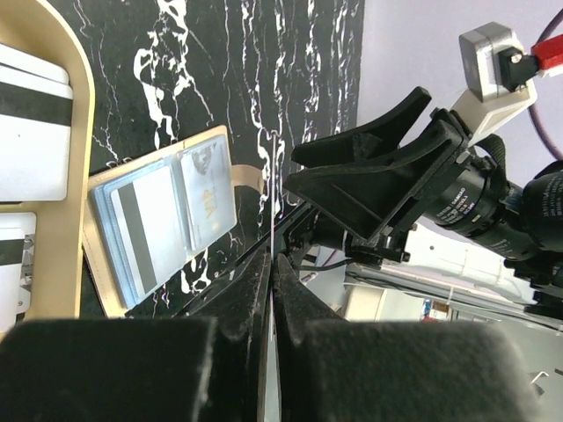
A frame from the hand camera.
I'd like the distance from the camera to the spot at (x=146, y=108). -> ~0.237 meters.
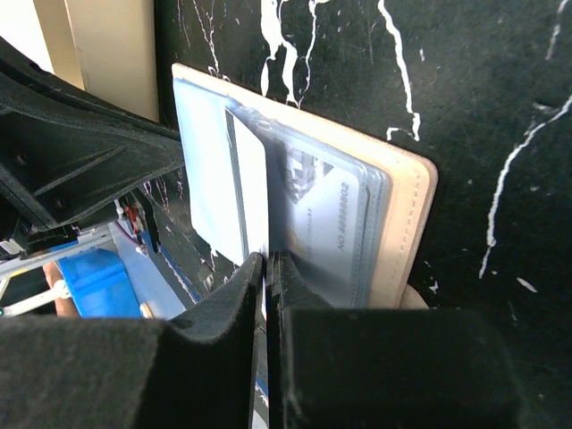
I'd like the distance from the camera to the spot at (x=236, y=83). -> ~0.148 meters.
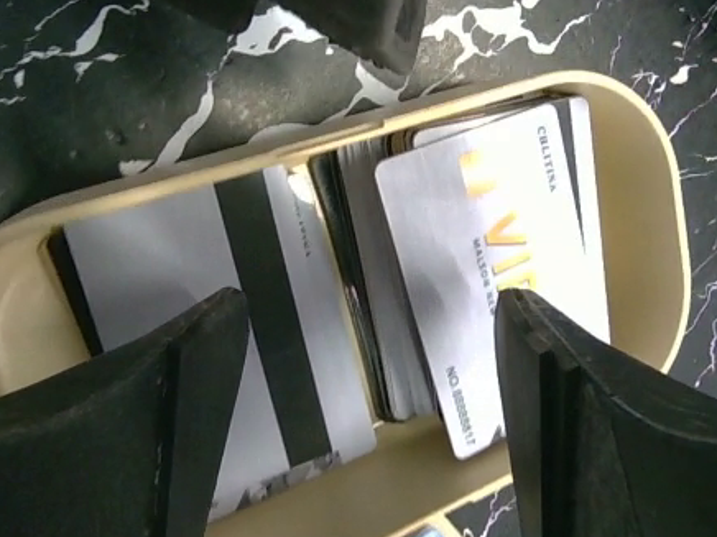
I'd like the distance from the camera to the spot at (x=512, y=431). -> ~0.130 meters.
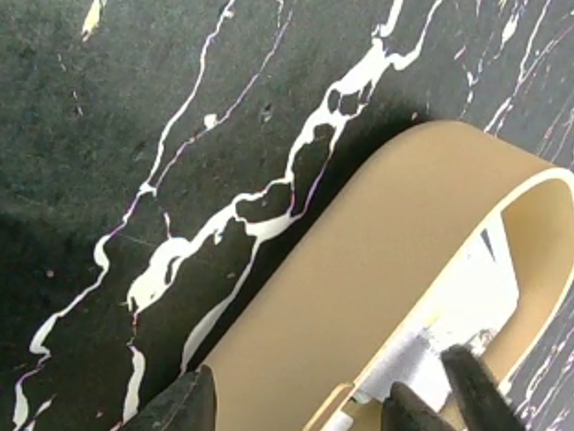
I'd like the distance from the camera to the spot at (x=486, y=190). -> ~0.174 meters.
